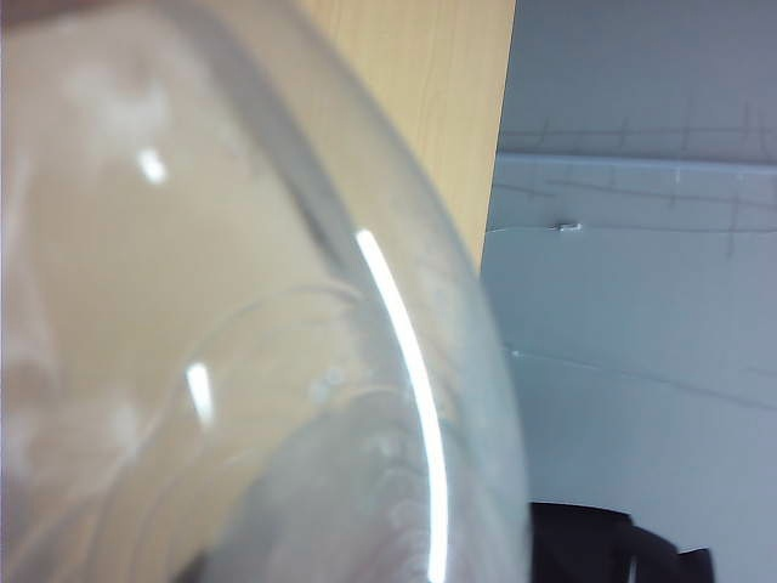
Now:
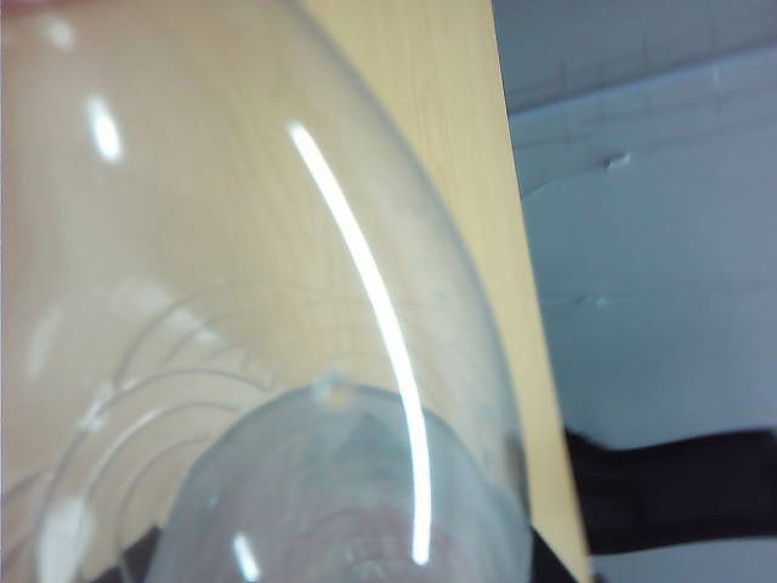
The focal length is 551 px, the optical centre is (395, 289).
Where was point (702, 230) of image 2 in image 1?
[626, 311]
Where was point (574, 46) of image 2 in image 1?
[562, 109]
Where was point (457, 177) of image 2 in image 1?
[438, 192]
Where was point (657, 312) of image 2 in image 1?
[567, 376]
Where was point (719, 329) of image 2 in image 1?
[616, 406]
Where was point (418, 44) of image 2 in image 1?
[439, 51]
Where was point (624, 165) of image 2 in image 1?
[575, 232]
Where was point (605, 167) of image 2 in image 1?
[557, 230]
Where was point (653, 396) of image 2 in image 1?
[542, 452]
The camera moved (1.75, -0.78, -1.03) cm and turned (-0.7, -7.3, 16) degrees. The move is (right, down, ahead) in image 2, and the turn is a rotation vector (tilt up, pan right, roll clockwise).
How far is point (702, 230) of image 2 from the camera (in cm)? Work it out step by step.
In image 1: (626, 311)
Lens distortion: small
Corrected for the turn = (626, 311) rotated by (0.7, 7.3, -16) degrees = (709, 227)
Parallax in x = 709 - 702 = 7 px, too small to triangulate
Depth by eye ≈ 155.4 cm
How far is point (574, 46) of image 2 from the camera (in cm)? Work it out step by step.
In image 1: (562, 109)
Lens distortion: small
Corrected for the turn = (562, 109) rotated by (0.7, 7.3, -16) degrees = (581, 43)
Parallax in x = 581 - 574 = 7 px, too small to triangulate
Depth by eye ≈ 165.0 cm
